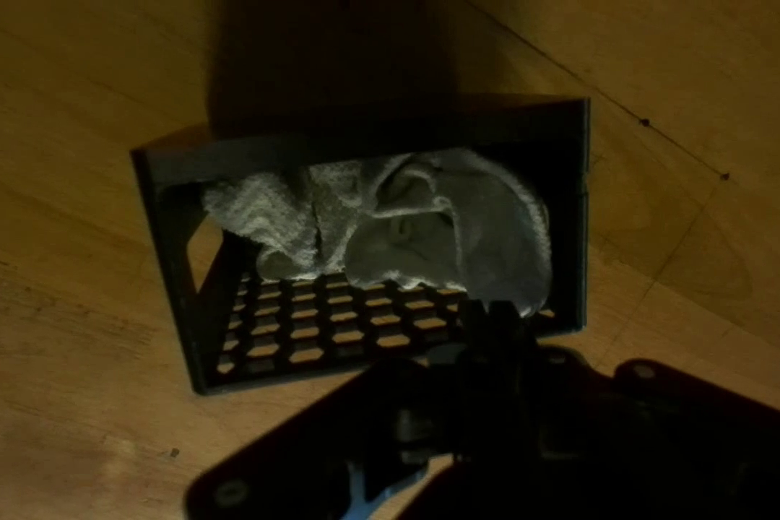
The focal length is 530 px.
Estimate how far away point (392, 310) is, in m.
0.209
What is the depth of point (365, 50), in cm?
26.9
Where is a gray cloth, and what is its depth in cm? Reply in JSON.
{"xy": [503, 239], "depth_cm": 19.0}
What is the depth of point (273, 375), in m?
0.164
